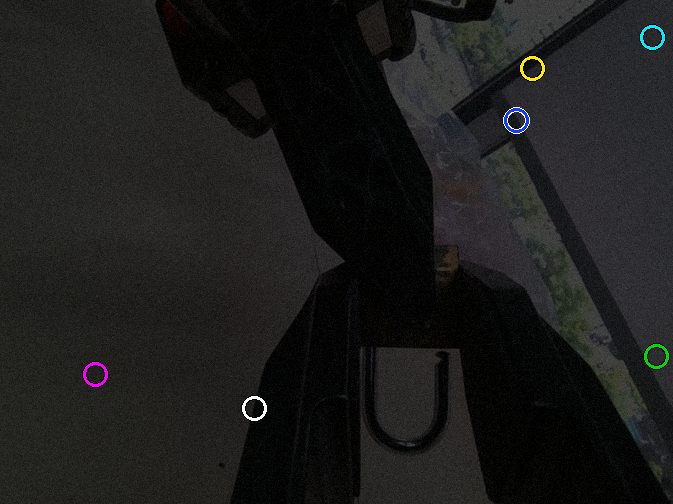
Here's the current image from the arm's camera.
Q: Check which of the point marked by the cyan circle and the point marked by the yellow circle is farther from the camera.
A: the point marked by the yellow circle
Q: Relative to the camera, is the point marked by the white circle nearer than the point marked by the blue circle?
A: yes
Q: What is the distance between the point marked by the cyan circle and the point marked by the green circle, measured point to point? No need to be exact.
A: about 57 cm
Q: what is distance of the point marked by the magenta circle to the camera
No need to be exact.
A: about 18 cm
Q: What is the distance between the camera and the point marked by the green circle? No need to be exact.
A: about 62 cm
